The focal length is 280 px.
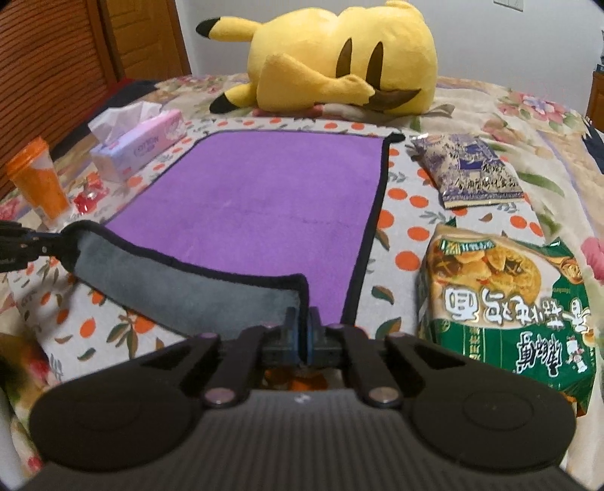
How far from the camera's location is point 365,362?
7.1 cm

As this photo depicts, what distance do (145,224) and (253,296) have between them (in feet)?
0.601

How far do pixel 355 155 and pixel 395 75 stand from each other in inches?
8.14

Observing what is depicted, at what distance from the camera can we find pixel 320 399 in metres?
0.055

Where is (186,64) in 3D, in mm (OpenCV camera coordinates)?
(-805, -1270, 1512)

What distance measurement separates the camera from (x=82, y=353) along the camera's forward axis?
6.70 inches

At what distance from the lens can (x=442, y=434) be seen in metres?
0.039

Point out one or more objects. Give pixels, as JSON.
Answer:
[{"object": "grey band", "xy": [181, 286]}]

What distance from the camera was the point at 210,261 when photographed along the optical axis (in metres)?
0.230

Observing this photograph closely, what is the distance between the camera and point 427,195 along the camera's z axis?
270 mm

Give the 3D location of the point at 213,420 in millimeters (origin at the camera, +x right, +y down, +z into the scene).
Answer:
(-18, 35, 47)

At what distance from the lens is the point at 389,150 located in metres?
0.341

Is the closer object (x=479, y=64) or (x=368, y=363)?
(x=368, y=363)

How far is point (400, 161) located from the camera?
0.319 metres

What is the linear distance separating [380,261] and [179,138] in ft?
1.360

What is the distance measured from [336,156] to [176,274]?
8.98 inches

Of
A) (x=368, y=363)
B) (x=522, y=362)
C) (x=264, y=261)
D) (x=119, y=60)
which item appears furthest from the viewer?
(x=119, y=60)

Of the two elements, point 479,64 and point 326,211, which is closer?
point 326,211
